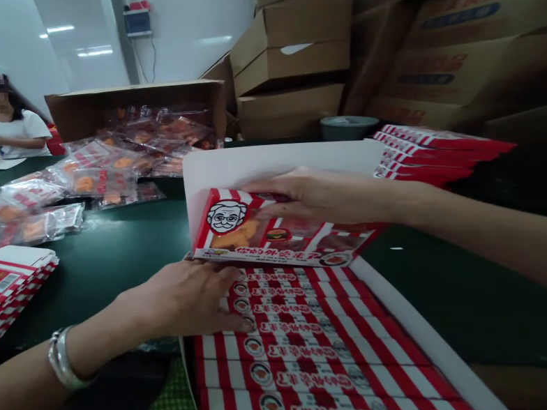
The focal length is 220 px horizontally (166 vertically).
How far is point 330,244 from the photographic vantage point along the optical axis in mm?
367

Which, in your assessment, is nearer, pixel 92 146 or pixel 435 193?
pixel 435 193

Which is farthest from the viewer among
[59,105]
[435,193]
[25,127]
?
[25,127]

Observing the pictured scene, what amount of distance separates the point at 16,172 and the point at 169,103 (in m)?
1.06

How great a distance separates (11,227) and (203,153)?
2.008ft

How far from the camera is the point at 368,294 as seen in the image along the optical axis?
0.35 metres

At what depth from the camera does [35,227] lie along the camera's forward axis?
39.2 centimetres

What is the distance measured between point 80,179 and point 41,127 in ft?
3.24

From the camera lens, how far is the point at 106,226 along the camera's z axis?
505 mm

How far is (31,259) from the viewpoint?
1.007ft

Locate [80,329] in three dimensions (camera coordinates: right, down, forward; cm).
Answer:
(-15.8, 15.0, 15.8)

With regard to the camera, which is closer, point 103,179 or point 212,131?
point 103,179

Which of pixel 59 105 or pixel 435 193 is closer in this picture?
pixel 435 193

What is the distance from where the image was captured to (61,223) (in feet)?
1.42

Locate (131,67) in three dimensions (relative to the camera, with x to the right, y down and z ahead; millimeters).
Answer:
(-984, -1413, 1303)

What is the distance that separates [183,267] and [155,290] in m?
0.05

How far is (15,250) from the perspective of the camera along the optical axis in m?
0.32

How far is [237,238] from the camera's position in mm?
296

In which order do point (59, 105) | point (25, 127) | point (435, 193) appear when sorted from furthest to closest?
point (25, 127)
point (59, 105)
point (435, 193)

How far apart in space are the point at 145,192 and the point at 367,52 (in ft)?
4.50

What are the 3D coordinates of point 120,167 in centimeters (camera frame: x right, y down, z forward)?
(-49.2, -16.4, 62.2)

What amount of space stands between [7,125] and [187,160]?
1542 mm

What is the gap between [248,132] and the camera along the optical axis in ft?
4.68
